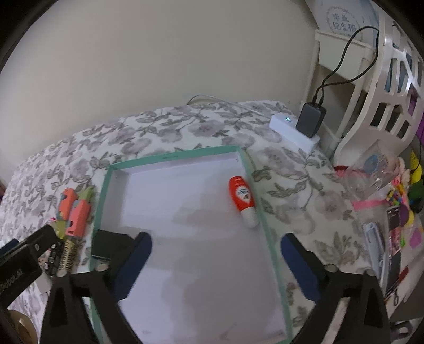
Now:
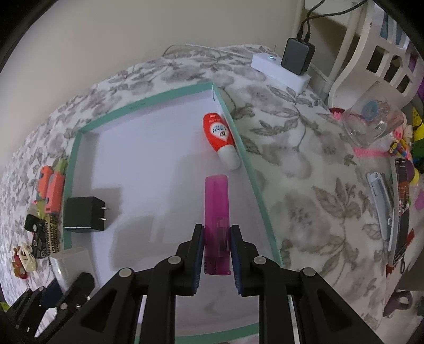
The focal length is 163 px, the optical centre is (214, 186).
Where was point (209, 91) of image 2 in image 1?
[234, 153]
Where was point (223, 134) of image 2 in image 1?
[246, 197]
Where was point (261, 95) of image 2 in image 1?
[277, 157]
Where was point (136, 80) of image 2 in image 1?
[164, 126]
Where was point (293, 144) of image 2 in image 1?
[301, 205]
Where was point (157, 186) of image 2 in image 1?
[187, 234]
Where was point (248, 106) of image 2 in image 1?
[266, 169]
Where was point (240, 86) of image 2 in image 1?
[259, 148]
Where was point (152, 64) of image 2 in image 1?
[179, 111]
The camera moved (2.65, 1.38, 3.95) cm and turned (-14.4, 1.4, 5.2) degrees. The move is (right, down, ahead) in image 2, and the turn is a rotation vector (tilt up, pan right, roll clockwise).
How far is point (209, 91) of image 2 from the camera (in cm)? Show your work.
Same point in image 1: (234, 153)
Lens distortion: too large to triangulate
Depth ≈ 20.8 cm
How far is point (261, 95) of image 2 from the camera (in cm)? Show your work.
Same point in image 1: (277, 157)
Lens distortion: too large to triangulate
Depth ≈ 22.4 cm
